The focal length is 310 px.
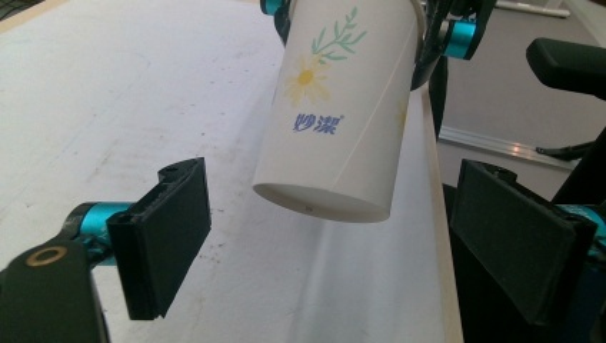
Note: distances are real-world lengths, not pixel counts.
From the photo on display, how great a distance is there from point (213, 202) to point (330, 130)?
6.00 inches

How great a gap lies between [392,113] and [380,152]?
0.60 inches

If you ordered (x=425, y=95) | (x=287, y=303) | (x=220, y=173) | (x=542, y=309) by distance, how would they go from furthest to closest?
1. (x=425, y=95)
2. (x=220, y=173)
3. (x=287, y=303)
4. (x=542, y=309)

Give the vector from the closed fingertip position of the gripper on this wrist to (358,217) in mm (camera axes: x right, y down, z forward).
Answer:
(11, 10, 3)

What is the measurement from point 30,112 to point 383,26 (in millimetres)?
327

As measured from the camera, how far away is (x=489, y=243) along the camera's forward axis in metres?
0.08

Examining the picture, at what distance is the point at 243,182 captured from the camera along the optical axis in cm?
24.2

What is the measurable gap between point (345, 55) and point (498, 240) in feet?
0.23

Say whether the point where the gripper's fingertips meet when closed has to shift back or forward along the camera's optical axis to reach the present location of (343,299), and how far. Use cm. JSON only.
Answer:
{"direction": "forward", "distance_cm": 7.3}

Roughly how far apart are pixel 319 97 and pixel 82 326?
83 mm

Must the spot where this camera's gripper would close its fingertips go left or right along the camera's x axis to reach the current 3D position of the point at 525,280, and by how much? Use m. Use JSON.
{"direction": "right", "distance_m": 0.039}

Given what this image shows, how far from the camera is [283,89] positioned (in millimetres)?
113

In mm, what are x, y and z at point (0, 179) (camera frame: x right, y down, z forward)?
(-226, 6, 230)

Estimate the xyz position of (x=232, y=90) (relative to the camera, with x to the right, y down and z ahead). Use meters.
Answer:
(-0.074, -0.084, 0.322)

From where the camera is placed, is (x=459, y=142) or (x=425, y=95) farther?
(x=459, y=142)

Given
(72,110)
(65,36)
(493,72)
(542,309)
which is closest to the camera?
(542,309)

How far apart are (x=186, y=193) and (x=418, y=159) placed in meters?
0.23

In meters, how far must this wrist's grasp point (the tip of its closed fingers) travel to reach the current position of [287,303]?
0.10

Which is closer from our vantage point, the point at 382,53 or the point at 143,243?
the point at 143,243

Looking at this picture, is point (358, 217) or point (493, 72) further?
point (493, 72)

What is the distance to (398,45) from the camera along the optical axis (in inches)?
4.36

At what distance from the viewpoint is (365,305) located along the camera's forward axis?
0.19 metres

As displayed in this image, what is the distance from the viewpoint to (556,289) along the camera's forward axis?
0.199 ft

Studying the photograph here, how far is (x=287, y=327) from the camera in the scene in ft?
0.57

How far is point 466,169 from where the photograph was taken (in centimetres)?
9.2

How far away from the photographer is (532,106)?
48.93 inches

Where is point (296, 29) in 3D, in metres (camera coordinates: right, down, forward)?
(-0.003, -0.055, 0.120)
